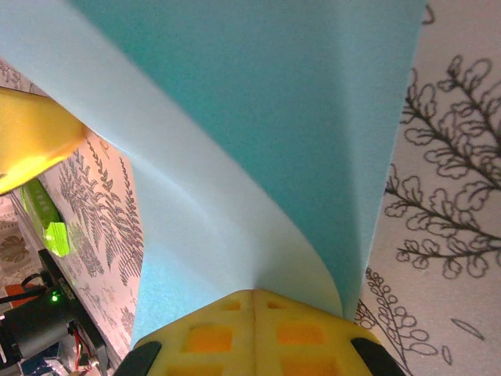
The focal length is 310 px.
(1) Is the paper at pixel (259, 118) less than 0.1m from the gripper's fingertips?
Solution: yes
